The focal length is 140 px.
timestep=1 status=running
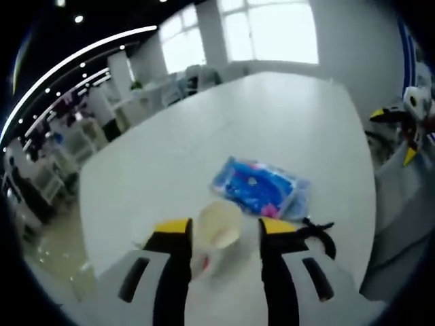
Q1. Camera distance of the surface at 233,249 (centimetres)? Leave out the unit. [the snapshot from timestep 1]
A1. 22

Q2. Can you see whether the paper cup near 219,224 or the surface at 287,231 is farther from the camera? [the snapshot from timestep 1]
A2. paper cup near 219,224

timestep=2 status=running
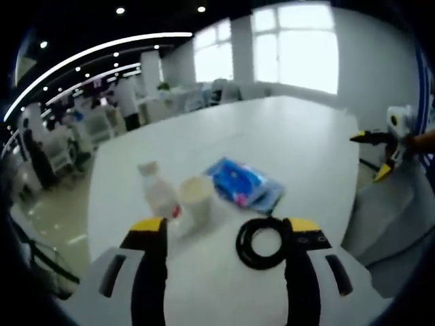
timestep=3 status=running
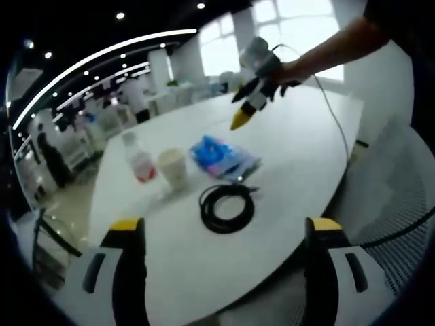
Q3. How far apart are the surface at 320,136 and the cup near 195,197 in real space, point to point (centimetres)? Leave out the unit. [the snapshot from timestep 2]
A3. 71

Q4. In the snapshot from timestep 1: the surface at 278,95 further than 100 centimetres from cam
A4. no

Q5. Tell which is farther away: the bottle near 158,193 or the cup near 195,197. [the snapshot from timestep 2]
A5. cup

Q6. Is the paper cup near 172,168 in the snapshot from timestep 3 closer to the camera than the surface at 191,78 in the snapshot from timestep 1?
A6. yes

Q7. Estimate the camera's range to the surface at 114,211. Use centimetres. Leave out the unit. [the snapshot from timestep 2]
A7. 30

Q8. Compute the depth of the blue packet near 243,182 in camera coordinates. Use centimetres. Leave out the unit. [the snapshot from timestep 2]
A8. 34

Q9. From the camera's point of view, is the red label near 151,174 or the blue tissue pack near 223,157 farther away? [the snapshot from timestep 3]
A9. blue tissue pack

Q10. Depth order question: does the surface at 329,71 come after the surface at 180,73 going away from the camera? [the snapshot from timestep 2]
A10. no

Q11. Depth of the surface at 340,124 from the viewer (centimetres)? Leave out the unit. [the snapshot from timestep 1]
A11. 47

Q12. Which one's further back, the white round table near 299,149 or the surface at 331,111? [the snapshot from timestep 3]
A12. surface at 331,111

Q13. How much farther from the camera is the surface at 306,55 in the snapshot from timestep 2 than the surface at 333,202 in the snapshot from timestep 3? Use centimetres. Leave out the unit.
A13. 146

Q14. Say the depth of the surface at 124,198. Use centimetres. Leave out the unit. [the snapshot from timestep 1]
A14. 34

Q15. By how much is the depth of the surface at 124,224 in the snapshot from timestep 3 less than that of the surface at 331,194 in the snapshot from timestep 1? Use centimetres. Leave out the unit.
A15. 18

